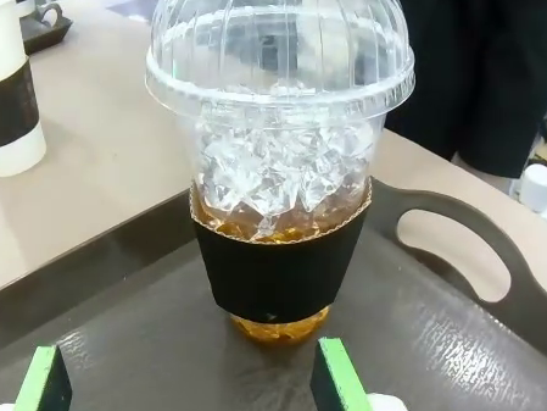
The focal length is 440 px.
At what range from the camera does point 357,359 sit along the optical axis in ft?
0.719

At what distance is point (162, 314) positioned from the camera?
239 millimetres

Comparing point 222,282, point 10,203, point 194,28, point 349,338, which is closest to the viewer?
point 194,28

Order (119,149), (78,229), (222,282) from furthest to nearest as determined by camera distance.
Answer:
(119,149) → (78,229) → (222,282)

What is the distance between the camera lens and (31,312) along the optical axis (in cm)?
22.4

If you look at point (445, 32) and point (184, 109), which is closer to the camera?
point (184, 109)

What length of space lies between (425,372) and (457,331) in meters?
0.034

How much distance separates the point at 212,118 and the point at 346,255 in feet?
0.283

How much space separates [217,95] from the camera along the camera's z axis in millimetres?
119

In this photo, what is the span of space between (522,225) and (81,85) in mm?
481

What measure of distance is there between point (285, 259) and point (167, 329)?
0.105 m

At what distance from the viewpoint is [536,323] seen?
21.7cm

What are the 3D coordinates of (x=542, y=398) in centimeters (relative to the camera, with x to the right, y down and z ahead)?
(14.9, 10.2, 19.3)

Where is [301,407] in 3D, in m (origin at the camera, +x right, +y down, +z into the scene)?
(0.015, 0.098, 0.199)

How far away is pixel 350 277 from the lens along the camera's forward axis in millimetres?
261

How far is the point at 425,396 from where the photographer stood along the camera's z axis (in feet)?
0.659

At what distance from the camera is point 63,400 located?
4.18 inches

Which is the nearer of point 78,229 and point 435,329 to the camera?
point 435,329

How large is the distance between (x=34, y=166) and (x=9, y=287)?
0.174 metres

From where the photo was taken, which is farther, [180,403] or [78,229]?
[78,229]

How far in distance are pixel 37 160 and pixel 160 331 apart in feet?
0.747

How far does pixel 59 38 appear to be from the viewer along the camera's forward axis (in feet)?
1.975

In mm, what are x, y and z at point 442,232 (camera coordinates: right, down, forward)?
(116, 18, 286)
